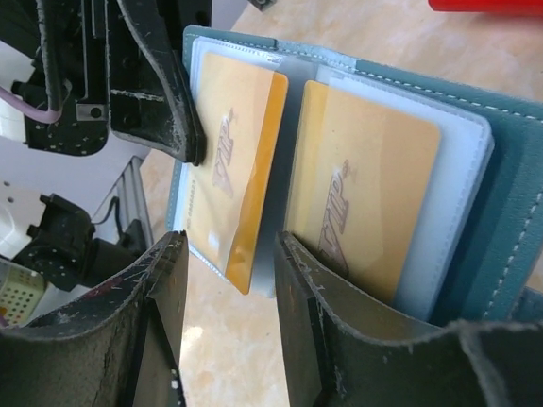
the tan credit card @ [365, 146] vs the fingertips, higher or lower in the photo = Higher.
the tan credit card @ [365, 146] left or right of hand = Right.
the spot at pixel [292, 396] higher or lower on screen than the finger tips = Lower.
